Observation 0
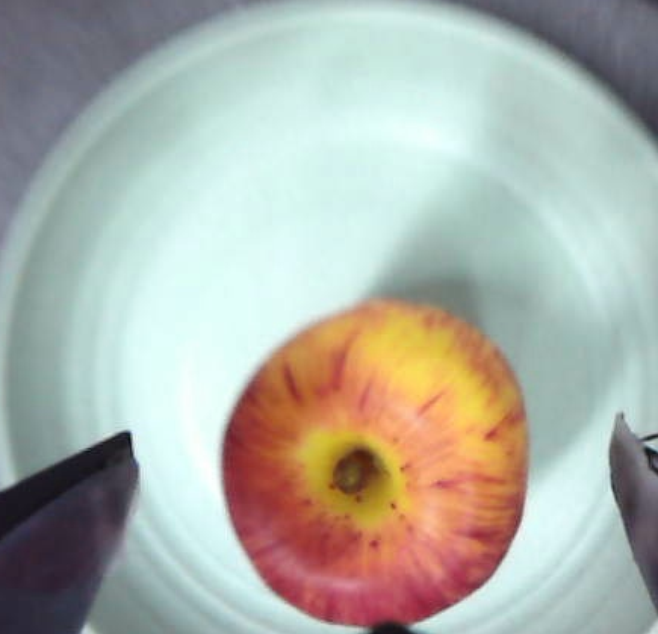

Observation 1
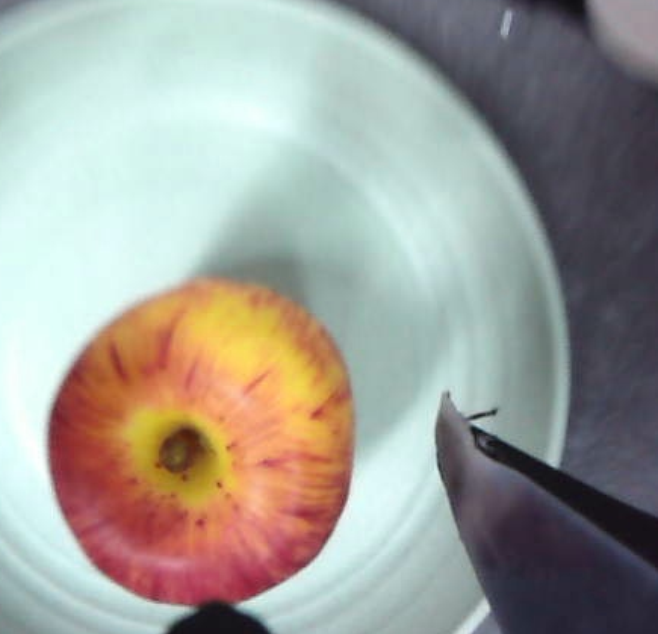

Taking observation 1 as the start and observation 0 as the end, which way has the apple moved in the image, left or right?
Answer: right
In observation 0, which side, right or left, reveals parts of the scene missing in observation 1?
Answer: left
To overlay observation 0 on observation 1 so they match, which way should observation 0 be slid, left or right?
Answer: left
